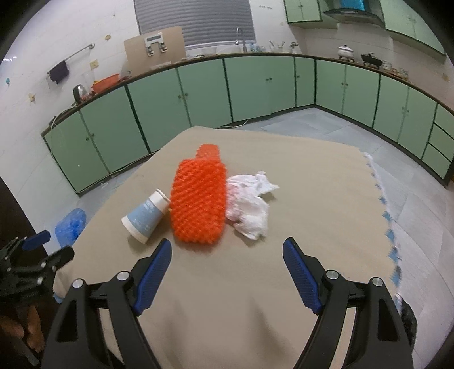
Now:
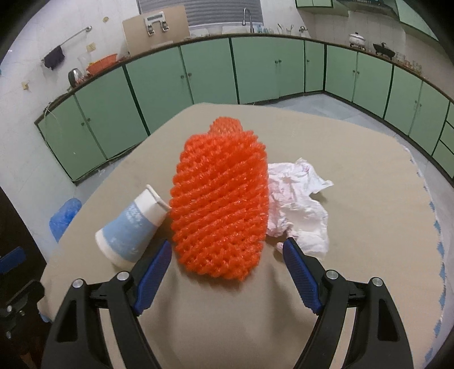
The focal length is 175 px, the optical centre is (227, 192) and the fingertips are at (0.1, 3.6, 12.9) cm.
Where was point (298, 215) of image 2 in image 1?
[246, 206]
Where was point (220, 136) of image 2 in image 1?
[199, 160]
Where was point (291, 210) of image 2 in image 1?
[241, 202]
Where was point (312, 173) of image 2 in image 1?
[264, 180]
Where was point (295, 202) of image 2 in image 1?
[245, 198]
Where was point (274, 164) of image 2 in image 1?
[237, 175]
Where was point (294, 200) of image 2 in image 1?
[245, 197]
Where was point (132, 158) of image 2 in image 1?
[140, 173]
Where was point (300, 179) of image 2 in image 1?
[251, 184]
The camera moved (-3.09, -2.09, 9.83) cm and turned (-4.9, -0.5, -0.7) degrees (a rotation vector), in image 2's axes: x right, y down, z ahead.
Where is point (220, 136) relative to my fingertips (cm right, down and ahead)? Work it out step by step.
Same point in image 1: (199, 160)
Lens distortion: too large to triangulate
Depth ~ 13.4 cm
Right of the camera ~ -0.5 cm
Down from the camera ~ -4.5 cm
Offset = (right, down, depth) - fingertips = (-0.5, -4.5, 13.4) - (0.1, 3.6, 12.9) = (-0.6, -8.1, 0.5) cm
Between the fingers? no
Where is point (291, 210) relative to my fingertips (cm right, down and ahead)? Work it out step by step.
Same point in image 1: (241, 202)
Lens distortion: small
Without the rotation = (241, 202) rotated by (4.9, 0.5, 0.7) degrees = (242, 187)
Shift in x = 242 - 291 = -49 px
Pixels from centre = 242 - 227 = 15 px
Depth = (focal length * move right - pixels from centre * move ahead) / shift = (175 * (-3.09) - 15 * 9.83) / (-49) = (-540.75 - 147.45) / (-49) = -688.2 / (-49) = 14.0 cm
Right of the camera ~ 5.5 cm
Down from the camera ~ 1.5 cm
Offset = (right, down, depth) - fingertips = (5.5, 1.5, 14.0) - (0.1, 3.6, 12.9) = (5.4, -2.1, 1.1) cm
Between the fingers? no
